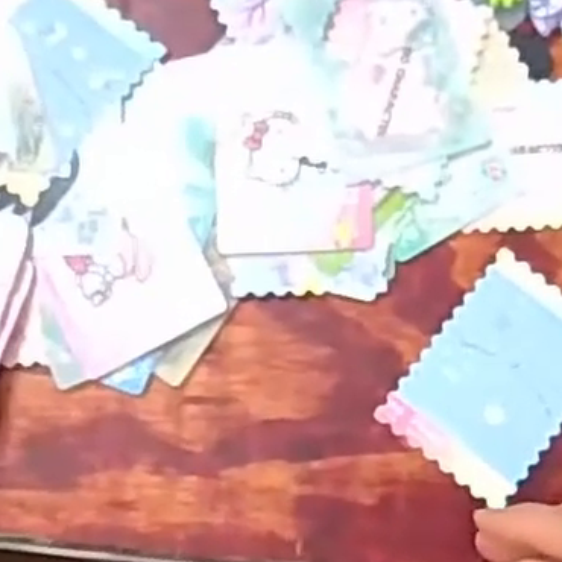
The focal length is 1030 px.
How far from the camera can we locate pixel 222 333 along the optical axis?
0.42m

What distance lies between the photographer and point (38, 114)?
1.432ft

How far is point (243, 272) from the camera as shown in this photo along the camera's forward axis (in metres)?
0.42

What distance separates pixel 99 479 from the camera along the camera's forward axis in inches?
16.20

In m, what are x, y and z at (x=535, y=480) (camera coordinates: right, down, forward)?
(0.101, 0.079, 0.402)

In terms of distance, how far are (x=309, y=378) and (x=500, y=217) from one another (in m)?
0.10

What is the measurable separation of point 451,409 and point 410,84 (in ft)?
0.44

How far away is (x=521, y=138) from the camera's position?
0.42m

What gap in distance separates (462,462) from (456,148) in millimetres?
129

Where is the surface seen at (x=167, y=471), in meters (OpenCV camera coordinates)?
(-0.045, 0.076, 0.413)

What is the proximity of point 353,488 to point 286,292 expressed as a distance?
3.29 inches

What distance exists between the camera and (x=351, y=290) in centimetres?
41.6

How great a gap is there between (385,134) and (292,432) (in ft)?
0.42

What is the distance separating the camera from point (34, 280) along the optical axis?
1.392 ft

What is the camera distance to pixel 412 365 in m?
0.41

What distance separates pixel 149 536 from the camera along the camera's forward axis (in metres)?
0.41

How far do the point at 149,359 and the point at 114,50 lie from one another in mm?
132

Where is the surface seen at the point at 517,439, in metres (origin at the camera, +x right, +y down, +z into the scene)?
(0.094, 0.063, 0.405)
